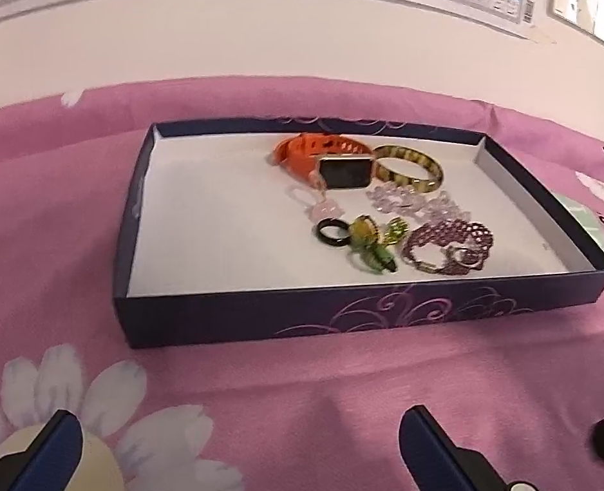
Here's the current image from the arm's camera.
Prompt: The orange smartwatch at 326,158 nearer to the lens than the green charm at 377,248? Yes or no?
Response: no

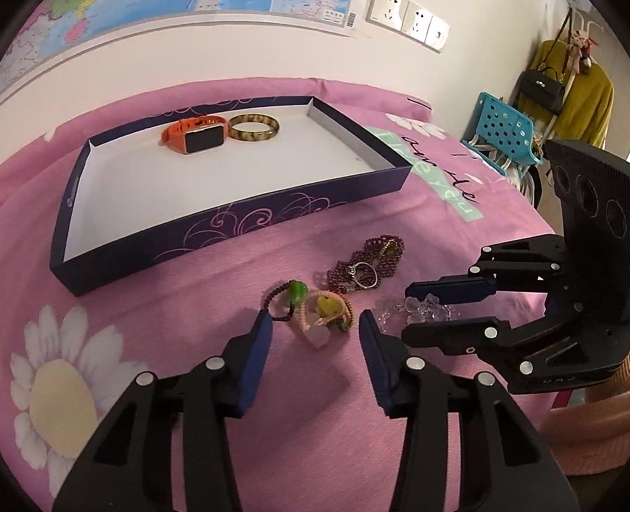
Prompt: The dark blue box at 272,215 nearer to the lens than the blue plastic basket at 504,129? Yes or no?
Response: yes

